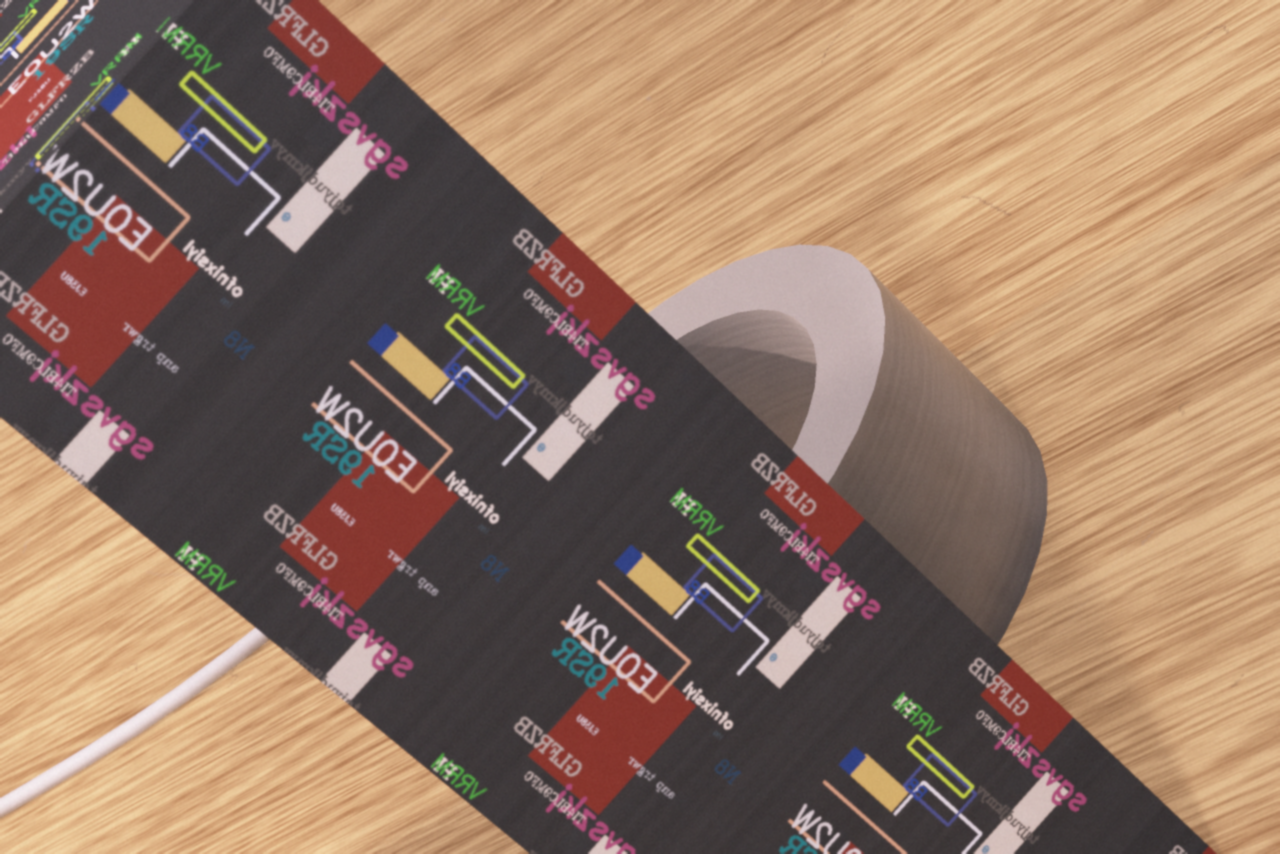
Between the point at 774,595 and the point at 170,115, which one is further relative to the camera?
the point at 774,595

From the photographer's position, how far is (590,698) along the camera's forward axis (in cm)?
49.0

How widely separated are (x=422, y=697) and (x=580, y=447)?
0.041m

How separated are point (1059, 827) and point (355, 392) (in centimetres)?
13.5

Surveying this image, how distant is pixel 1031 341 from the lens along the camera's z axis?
67.4 centimetres

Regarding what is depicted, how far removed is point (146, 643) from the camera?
87.3cm

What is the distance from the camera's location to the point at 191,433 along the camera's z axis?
458 mm

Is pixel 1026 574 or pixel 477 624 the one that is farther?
pixel 1026 574

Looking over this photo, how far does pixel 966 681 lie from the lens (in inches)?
20.13

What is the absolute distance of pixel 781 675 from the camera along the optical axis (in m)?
0.500

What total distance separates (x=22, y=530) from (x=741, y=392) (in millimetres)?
365

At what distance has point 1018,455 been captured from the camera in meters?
0.635

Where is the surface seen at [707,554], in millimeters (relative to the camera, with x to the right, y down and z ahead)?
(10, 18, 490)

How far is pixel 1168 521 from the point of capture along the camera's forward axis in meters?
0.605

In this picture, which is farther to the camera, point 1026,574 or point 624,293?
point 1026,574

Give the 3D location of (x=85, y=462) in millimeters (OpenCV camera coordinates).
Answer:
(-73, 5, 454)

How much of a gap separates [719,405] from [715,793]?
59 mm

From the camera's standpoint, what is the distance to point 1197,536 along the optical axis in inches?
23.49

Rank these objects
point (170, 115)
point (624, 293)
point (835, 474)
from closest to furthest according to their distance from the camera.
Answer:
point (170, 115), point (624, 293), point (835, 474)

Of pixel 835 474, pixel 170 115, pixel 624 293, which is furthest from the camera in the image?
pixel 835 474

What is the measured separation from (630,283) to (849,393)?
209mm

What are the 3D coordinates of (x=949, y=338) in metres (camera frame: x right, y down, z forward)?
(0.062, -0.018, 0.696)
